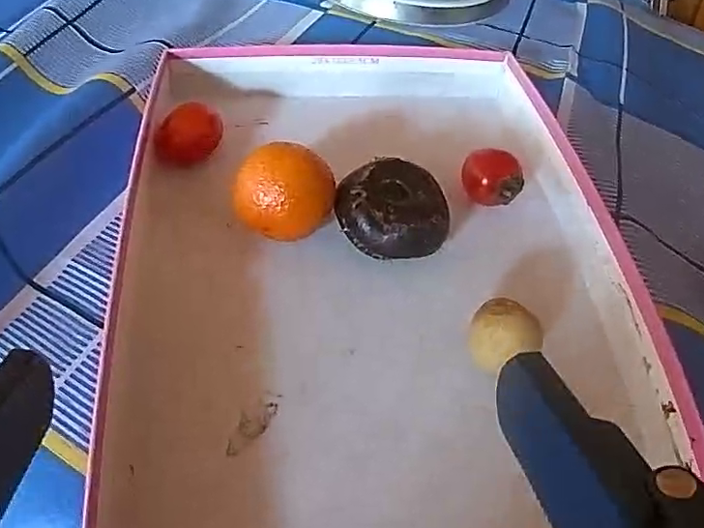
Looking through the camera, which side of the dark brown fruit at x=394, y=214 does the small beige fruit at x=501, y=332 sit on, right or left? Right.
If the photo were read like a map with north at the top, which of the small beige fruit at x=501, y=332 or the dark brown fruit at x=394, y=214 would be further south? The small beige fruit.
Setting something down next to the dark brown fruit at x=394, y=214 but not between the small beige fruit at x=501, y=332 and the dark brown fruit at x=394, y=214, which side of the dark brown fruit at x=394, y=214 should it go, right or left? Left.
